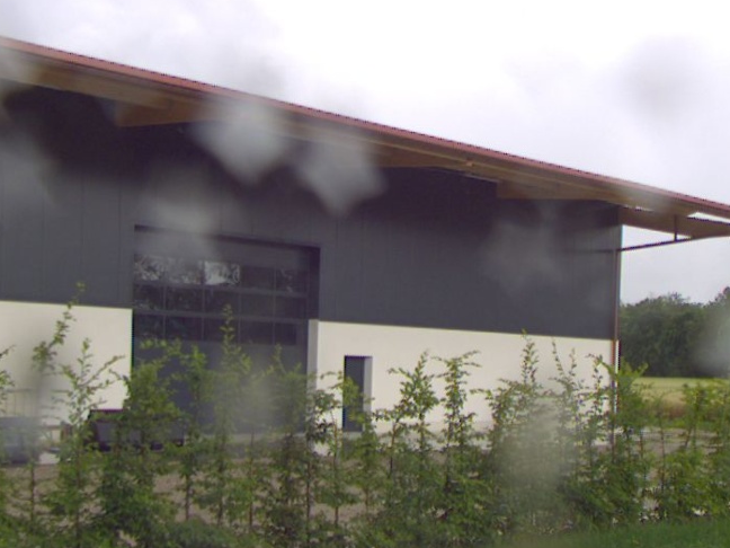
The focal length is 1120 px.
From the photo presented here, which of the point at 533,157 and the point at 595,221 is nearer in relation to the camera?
the point at 533,157

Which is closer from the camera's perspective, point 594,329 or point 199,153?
point 199,153

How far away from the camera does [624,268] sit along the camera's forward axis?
4096cm

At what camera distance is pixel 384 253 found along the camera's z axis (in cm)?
3265

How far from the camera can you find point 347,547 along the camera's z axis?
9.28 metres

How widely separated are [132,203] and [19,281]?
11.4 feet

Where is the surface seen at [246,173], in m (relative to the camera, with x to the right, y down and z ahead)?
(-3.10, -2.49, 29.30)

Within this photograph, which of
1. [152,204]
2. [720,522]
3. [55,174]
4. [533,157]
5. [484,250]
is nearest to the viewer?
[720,522]

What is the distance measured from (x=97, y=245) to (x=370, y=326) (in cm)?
908

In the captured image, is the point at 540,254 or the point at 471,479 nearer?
the point at 471,479

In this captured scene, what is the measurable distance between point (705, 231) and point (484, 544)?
30.6 meters

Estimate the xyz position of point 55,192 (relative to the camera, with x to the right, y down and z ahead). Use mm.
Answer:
(-7061, -1790, 25468)

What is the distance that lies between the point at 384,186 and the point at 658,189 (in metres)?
7.88

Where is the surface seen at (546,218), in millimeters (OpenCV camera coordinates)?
(6018, -1729, 37953)

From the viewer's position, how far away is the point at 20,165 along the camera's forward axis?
24911mm

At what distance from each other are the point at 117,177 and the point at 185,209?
2023 mm

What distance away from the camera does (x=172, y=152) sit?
2770cm

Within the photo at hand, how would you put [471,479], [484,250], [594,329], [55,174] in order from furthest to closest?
[594,329]
[484,250]
[55,174]
[471,479]

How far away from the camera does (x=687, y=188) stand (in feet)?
113

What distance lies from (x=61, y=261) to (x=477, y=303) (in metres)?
14.5

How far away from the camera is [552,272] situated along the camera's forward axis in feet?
125

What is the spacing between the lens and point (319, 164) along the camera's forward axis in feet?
102

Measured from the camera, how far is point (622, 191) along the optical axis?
32.9 m
